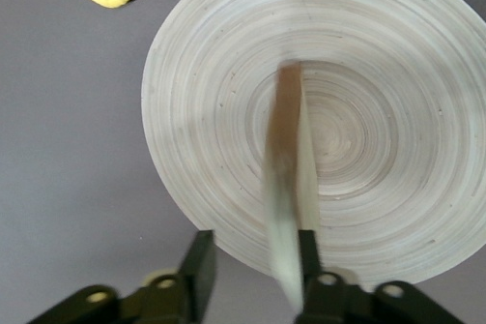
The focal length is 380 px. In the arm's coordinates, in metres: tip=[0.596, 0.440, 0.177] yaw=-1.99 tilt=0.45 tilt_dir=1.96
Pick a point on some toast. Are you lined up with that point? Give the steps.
Toast: pixel (286, 170)
Going straight down, the gripper lands at: (273, 213)
Error right in the image ≈ 0.004 m
Error up in the image ≈ 0.020 m
Image right, in the arm's axes = (cos(yaw), sin(yaw)) = (cos(-1.99), sin(-1.99)) = (-0.407, -0.913)
Image up, in the arm's axes = (-sin(yaw), cos(yaw)) = (0.913, -0.407)
Move = error right × image right + error up × image up = 0.004 × (-0.407, -0.913) + 0.020 × (0.913, -0.407) = (0.017, -0.012) m
Target = tip + move = (0.596, 0.440) + (0.017, -0.012) = (0.613, 0.428) m
Distance to move = √(0.017² + (-0.012)²) = 0.021 m
Lined up (within 0.02 m)? 0.021 ≥ 0.02, so no
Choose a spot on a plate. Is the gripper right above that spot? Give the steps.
Plate: pixel (404, 121)
Going straight down, the gripper lands at: (273, 213)
Error right in the image ≈ 0.061 m
Error up in the image ≈ -0.006 m, ignoring height (the point only appears above the landing spot because of the viewpoint)
Image right, in the arm's axes = (cos(yaw), sin(yaw)) = (cos(-1.99), sin(-1.99)) = (-0.407, -0.913)
Image up, in the arm's axes = (-sin(yaw), cos(yaw)) = (0.913, -0.407)
Move = error right × image right + error up × image up = 0.061 × (-0.407, -0.913) + (-0.006) × (0.913, -0.407) = (-0.030, -0.053) m
Target = tip + move = (0.596, 0.440) + (-0.030, -0.053) = (0.566, 0.387) m
Distance to move = √((-0.030)² + (-0.053)²) = 0.061 m
Lined up (within 0.02 m)? 0.061 ≥ 0.02, so no
